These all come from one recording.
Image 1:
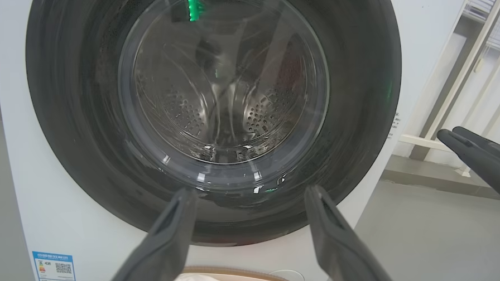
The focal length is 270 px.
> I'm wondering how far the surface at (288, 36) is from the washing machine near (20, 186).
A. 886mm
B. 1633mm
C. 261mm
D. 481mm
D.
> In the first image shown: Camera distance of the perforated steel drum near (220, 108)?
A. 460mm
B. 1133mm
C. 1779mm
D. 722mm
A.
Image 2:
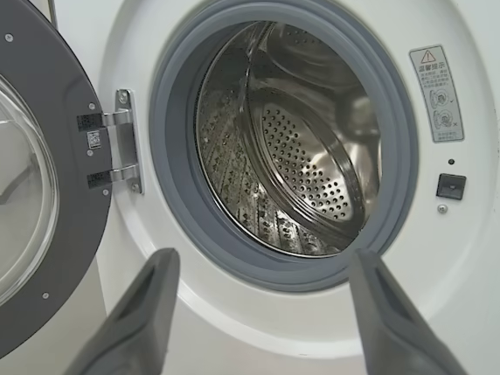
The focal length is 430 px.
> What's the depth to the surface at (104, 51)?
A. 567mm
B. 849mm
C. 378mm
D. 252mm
A.
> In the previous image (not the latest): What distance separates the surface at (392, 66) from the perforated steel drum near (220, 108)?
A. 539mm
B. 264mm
B.
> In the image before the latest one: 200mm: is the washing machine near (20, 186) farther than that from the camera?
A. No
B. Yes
B.
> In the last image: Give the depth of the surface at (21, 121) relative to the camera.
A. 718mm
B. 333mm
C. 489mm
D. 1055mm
C.
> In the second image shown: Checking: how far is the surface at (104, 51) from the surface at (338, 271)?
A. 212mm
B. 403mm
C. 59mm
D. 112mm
B.
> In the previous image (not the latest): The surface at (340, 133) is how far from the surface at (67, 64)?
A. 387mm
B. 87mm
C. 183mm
A.
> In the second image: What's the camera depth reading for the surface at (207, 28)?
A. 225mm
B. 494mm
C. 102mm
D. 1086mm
B.
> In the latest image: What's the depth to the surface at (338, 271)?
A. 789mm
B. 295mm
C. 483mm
C.
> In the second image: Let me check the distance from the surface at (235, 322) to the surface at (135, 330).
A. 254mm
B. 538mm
B.
